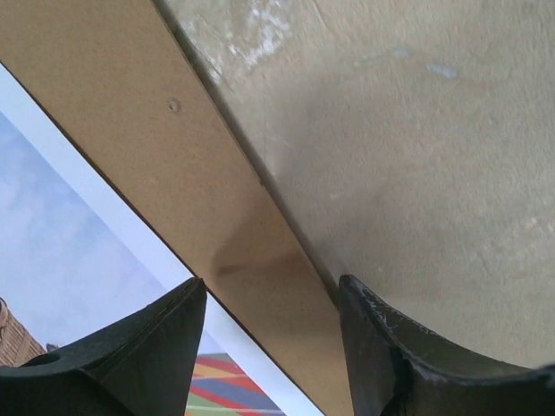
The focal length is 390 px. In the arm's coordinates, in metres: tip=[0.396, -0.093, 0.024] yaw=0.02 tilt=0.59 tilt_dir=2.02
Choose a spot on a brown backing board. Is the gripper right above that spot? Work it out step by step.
Brown backing board: at (90, 54)
Where the gripper would land: (278, 275)
Offset right in the picture ≈ -0.072 m
Offset up in the picture ≈ 0.083 m
Picture right, in the arm's axes = (cos(yaw), sin(yaw)) = (cos(0.02), sin(0.02)) = (1.000, 0.020)
Picture up, in the arm's axes = (-sin(yaw), cos(yaw)) = (-0.020, 1.000)
Move = offset right × picture right + offset up × picture up = -0.072 × (1.000, 0.020) + 0.083 × (-0.020, 1.000) = (-0.074, 0.082) m
New position = tip + move = (0.396, -0.093) + (-0.074, 0.082) = (0.322, -0.011) m
Distance to move = √((-0.074)² + 0.082²) = 0.110 m
Lined up (within 0.02 m)? 0.110 ≥ 0.02, so no
